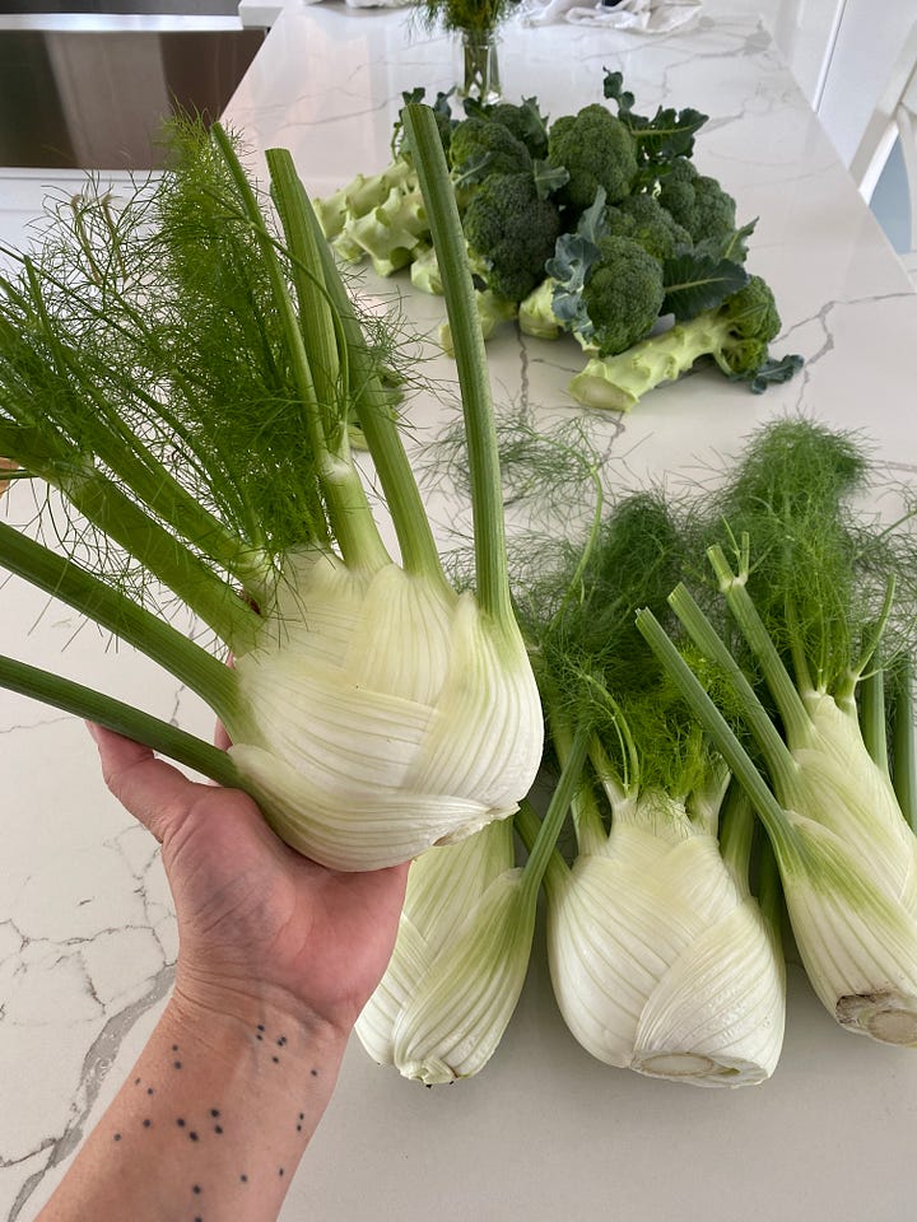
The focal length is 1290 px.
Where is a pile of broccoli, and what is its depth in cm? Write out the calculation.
Pixel: (580, 241)
Endpoints: (358, 176), (797, 359)
Size in the image = sqrt((797 - 358)^2 + (359 - 176)^2) = 476 px
Physical size: about 35.3 cm
Distance = focal length * physical size / size in the image = 1290 * 35.3 / 476 = 95.7 cm
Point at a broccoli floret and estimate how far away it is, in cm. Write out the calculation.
Pixel: (692, 343)
Endpoints: (572, 391), (778, 325)
Size in the image = sqrt((778 - 572)^2 + (391 - 325)^2) = 216 px
Physical size: about 15.9 cm
Distance = focal length * physical size / size in the image = 1290 * 15.9 / 216 = 95.0 cm
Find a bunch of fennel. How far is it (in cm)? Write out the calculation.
Pixel: (664, 839)
Endpoints: (597, 518), (694, 1083)
Size in the image = sqrt((694 - 597)^2 + (1083 - 518)^2) = 573 px
Physical size: about 27.3 cm
Distance = focal length * physical size / size in the image = 1290 * 27.3 / 573 = 61.5 cm
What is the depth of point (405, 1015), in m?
0.591
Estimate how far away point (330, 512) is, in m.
0.607
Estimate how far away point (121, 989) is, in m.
0.644
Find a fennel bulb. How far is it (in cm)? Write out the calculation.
Pixel: (462, 948)
Endpoints: (404, 1076), (582, 735)
Size in the image = sqrt((582 - 404)^2 + (1076 - 735)^2) = 385 px
Physical size: about 18.0 cm
Distance = focal length * physical size / size in the image = 1290 * 18.0 / 385 = 60.3 cm
